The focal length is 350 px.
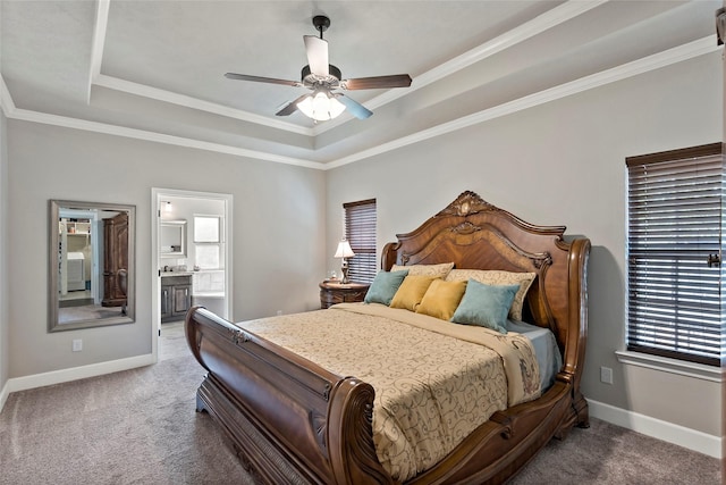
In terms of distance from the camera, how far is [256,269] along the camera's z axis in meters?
4.99

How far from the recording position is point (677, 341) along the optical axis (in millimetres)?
2479

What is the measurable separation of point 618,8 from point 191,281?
6.75 m

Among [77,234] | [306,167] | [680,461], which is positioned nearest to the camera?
[680,461]

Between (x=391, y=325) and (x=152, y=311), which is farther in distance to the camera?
(x=152, y=311)

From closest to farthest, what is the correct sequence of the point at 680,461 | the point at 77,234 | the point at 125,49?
the point at 680,461, the point at 125,49, the point at 77,234

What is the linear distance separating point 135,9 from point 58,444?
3.07m

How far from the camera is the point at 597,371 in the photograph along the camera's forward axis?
2799 millimetres

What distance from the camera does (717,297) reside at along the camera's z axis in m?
2.39

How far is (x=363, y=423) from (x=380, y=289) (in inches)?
88.3

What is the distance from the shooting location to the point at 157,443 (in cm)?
246

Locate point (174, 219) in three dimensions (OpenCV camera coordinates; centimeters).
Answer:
(-351, -42, 654)

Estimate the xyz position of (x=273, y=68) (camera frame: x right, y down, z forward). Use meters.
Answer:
(-0.83, -1.61, 3.26)

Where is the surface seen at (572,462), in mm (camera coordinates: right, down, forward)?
(1326, 1394, 2229)

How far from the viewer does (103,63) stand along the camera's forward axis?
3.10 meters

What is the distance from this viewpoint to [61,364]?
362cm

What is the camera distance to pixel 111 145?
389 cm

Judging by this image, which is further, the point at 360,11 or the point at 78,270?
the point at 78,270

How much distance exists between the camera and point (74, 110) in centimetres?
345

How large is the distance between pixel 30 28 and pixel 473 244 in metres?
3.63

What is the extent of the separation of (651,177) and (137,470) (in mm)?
4012

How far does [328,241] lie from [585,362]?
3859mm

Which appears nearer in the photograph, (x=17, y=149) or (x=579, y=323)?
(x=579, y=323)
